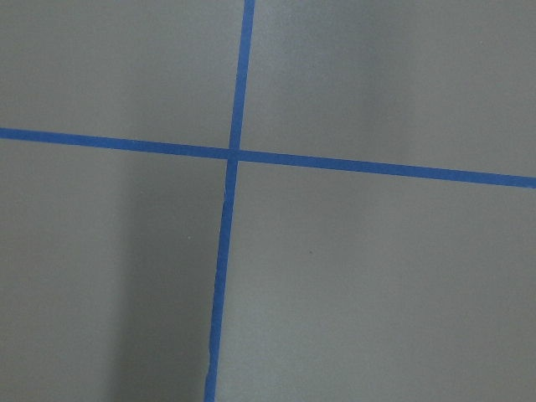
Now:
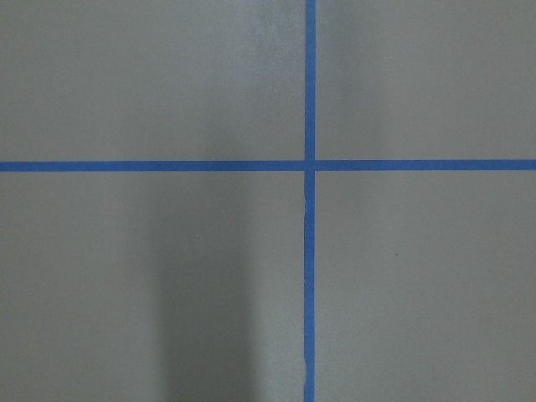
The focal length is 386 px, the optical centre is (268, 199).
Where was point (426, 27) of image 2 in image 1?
[401, 36]
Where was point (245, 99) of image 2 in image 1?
[219, 96]
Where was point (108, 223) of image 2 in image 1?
[76, 211]
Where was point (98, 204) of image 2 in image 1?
[67, 192]
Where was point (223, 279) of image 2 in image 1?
[186, 273]
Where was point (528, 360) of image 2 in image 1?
[483, 370]
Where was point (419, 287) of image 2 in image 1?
[379, 292]
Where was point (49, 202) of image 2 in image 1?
[19, 187]
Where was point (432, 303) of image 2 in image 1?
[391, 308]
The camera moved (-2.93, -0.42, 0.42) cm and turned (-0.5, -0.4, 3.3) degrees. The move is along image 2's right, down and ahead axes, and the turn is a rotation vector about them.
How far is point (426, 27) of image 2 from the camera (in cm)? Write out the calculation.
Match in image 1: (401, 36)
Lens distortion: small
With the camera's turn undone = (401, 36) rotated by (0.5, 0.4, -3.3) degrees = (395, 24)
Disparity in x = 395 − 426 = -31 px
Pixels from centre = 395 − 268 = 127 px
Depth = (focal length × move right − pixels from centre × move ahead) ÷ disparity = (386 × (-2.93) − 127 × 0.42) ÷ (-31) = (-1130.98 − 53.34) ÷ (-31) = -1184.32 ÷ (-31) = 38.2 cm
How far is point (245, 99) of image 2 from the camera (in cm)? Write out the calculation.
Match in image 1: (219, 96)
Lens distortion: small
With the camera's turn undone = (219, 96) rotated by (0.5, 0.4, -3.3) degrees = (216, 95)
Disparity in x = 216 − 245 = -29 px
Pixels from centre = 216 − 268 = -52 px
Depth = (focal length × move right − pixels from centre × move ahead) ÷ disparity = (386 × (-2.93) − (-52) × 0.42) ÷ (-29) = (-1130.98 − (-21.84)) ÷ (-29) = -1109.14 ÷ (-29) = 38.2 cm
